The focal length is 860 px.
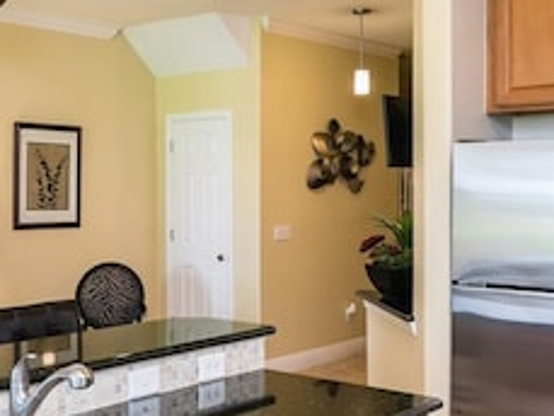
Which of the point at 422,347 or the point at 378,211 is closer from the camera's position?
the point at 422,347

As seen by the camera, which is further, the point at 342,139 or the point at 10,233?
the point at 342,139

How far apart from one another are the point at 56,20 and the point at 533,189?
4.10 metres

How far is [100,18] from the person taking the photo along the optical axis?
20.8 ft

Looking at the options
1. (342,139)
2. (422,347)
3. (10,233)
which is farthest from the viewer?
(342,139)

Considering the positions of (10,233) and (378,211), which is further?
(378,211)

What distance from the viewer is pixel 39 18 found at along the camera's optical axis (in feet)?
19.9

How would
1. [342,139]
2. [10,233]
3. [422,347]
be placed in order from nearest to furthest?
[422,347] → [10,233] → [342,139]

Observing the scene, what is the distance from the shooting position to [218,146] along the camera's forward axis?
674 cm

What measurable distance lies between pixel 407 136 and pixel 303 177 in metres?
1.90

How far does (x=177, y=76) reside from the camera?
698cm

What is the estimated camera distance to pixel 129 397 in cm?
234

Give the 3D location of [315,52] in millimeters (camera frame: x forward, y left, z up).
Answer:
(7165, -299, 1287)

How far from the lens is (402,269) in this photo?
4063 millimetres

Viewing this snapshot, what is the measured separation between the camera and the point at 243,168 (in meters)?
6.63

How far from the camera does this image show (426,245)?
3642mm

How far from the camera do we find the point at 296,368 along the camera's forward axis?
6944 mm

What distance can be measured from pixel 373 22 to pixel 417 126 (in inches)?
127

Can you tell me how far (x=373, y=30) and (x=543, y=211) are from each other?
4.09m

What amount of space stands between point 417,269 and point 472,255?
37 centimetres

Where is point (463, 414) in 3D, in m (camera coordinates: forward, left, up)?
(3.47, -0.72, -0.81)

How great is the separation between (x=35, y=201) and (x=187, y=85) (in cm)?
162

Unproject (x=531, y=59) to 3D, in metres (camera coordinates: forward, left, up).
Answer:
(3.72, -1.04, 0.62)
